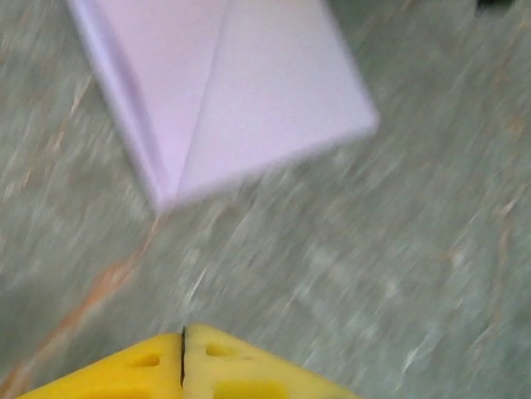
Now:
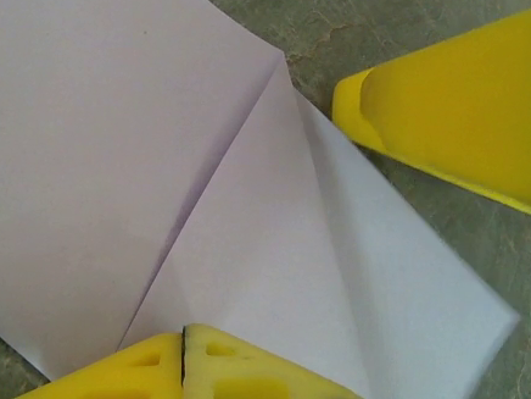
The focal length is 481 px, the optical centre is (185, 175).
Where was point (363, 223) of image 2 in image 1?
[305, 76]
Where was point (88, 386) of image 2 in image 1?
on the gripper
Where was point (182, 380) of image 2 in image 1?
on the gripper
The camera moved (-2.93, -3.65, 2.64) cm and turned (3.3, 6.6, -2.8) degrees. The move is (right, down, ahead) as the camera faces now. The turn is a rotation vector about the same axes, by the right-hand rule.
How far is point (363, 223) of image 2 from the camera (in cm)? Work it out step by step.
In image 1: (305, 76)
Lens distortion: small
With the camera's turn undone = (305, 76) rotated by (-3.3, -6.6, 2.8) degrees = (251, 111)
Disparity in x = 251 − 363 = -112 px
Pixels from centre = 251 − 185 = 66 px
Depth = (focal length × move right − pixels from centre × move ahead) / disparity = (481 × (-2.93) − 66 × 2.64) / (-112) = (-1409.33 − 174.24) / (-112) = -1583.57 / (-112) = 14.1 cm
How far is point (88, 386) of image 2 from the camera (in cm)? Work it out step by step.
In image 1: it moves with the camera, so can't triangulate
Depth ≈ 7.1 cm
